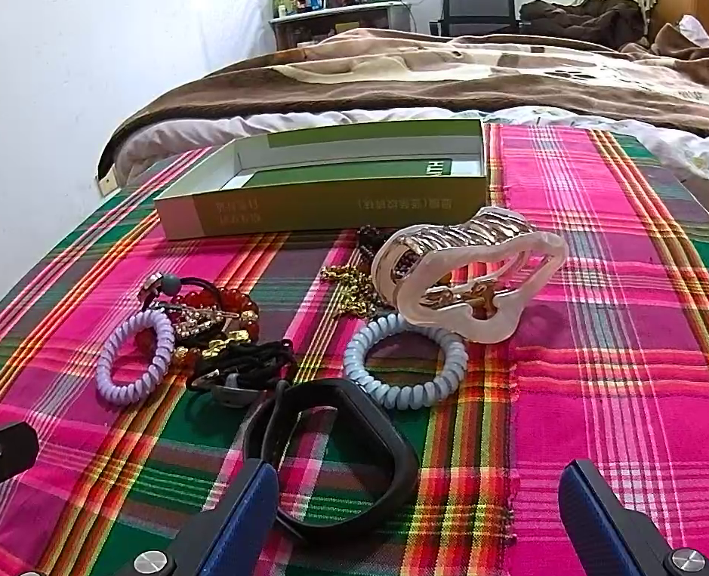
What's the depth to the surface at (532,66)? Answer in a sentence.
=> The camera is 119.8 cm from the surface at (532,66).
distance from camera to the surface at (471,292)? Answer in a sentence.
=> I'd say 20.8 cm.
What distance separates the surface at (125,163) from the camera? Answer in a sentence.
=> I'd estimate 92.2 cm.
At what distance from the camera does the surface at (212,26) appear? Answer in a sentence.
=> That's 198.1 cm.
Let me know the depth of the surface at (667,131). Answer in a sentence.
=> The surface at (667,131) sits about 63.1 cm away.
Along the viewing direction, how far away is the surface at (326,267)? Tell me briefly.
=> Roughly 27.2 cm from the viewpoint.
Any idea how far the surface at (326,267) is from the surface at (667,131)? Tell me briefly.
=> 70.0 cm
